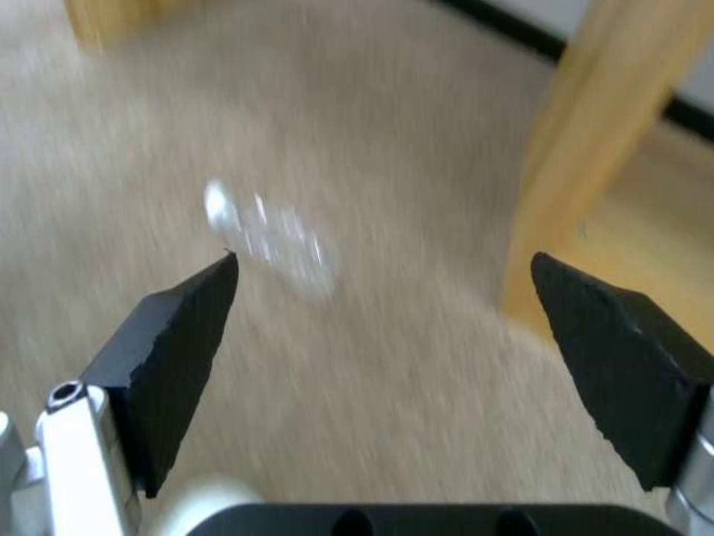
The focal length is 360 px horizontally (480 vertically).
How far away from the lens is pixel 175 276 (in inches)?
14.84

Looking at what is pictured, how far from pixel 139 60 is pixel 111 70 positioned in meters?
0.040

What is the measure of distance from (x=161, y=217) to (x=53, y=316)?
0.404 feet

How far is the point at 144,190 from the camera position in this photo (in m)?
0.419

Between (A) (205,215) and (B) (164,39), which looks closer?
(A) (205,215)

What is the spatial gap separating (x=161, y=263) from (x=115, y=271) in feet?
0.143

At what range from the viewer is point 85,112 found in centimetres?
46.1

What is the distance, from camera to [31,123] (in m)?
0.439

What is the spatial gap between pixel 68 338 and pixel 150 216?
0.125 m

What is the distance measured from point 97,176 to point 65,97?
5.15 inches

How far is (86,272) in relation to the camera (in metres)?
0.360

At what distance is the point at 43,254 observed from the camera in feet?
1.182

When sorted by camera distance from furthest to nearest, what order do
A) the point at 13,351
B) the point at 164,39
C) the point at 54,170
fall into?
1. the point at 164,39
2. the point at 54,170
3. the point at 13,351

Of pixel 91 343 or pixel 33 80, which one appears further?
pixel 33 80

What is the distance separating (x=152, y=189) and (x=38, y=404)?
0.657ft

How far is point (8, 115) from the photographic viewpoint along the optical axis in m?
0.438

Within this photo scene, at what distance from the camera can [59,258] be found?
0.362m

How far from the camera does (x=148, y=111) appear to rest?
0.480m

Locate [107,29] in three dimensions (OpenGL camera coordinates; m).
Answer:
(-0.375, 0.269, -0.530)

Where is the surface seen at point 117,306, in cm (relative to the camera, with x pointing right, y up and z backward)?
(-23.7, -2.8, -35.0)

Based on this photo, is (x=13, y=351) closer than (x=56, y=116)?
Yes

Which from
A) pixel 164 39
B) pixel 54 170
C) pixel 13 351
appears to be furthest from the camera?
pixel 164 39

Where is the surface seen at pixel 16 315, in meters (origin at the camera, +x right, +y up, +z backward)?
(-0.317, -0.033, -0.329)
